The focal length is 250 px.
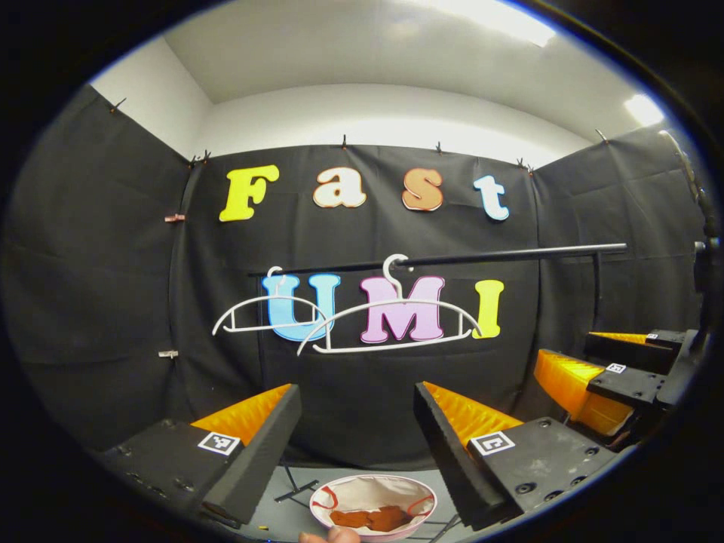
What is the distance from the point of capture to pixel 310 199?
1049 millimetres

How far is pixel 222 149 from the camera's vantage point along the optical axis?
3.967 feet

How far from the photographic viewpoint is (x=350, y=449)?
0.863 meters

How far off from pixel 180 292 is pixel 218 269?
9.56 inches

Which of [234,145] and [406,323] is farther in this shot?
[234,145]

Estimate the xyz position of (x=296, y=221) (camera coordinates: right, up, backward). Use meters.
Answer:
(-0.291, 0.256, -1.029)

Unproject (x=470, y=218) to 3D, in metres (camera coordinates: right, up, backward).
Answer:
(0.526, 0.295, -1.064)

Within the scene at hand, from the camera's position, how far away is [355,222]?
3.406ft

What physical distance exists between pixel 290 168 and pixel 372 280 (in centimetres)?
75.0

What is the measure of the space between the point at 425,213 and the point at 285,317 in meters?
0.820

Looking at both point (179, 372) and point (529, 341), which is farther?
point (529, 341)

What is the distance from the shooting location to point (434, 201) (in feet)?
3.523

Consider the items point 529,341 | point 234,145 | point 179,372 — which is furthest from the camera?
point 234,145

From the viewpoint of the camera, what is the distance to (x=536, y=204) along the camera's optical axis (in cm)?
106.3

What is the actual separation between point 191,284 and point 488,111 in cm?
245.9

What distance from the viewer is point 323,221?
1.034 meters

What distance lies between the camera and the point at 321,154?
43.07 inches

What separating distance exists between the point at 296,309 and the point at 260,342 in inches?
9.26

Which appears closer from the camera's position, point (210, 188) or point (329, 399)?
point (329, 399)

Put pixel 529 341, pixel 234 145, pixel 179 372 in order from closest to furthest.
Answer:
pixel 179 372, pixel 529 341, pixel 234 145

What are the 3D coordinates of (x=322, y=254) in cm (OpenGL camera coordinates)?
(-16.8, 8.2, -101.0)

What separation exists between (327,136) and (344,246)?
0.841 metres

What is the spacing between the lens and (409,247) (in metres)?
1.032
